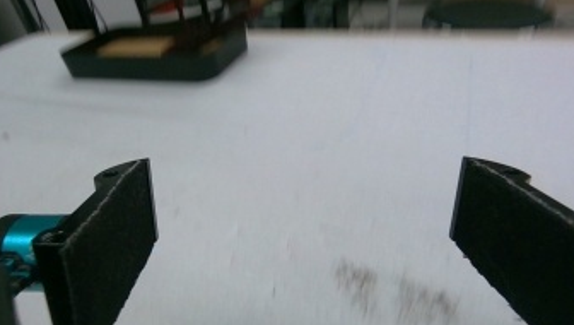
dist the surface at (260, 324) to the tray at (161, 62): 282 mm
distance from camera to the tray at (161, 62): 353 mm
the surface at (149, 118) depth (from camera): 309 mm
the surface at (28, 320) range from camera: 163 mm
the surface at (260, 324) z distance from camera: 152 mm
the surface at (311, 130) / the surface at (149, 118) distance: 142 mm
